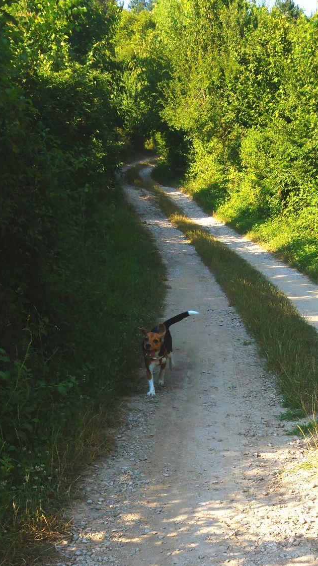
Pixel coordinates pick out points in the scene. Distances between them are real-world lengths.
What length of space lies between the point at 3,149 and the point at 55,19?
4.14 metres

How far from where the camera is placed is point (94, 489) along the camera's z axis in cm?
472

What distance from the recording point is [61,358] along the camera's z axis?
21.2 feet

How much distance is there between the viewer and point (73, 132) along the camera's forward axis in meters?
10.5

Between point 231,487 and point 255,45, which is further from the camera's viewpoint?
point 255,45

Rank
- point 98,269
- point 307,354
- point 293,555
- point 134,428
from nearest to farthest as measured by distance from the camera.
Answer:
point 293,555
point 134,428
point 307,354
point 98,269

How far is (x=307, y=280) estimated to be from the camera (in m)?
14.3

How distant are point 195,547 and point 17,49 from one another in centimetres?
639

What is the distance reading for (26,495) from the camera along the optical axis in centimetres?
412

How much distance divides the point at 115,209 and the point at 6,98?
15619 mm

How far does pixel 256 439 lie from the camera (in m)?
5.72

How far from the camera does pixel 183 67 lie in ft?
105

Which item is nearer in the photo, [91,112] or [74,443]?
[74,443]

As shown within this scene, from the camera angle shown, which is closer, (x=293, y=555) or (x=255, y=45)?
(x=293, y=555)

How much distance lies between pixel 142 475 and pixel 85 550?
1262 mm

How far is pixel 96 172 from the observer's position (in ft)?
38.3

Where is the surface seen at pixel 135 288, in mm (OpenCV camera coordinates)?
(-558, 125, 11507)

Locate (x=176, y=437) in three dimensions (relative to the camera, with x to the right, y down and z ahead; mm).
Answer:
(206, 1834, 5834)

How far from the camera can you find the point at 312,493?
4403mm

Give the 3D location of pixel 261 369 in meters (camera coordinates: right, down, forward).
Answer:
(1.64, 1.39, 7.89)

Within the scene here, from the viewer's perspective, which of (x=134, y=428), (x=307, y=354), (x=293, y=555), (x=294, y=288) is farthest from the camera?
(x=294, y=288)

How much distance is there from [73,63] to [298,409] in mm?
9165

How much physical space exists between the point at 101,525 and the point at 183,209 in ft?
81.4
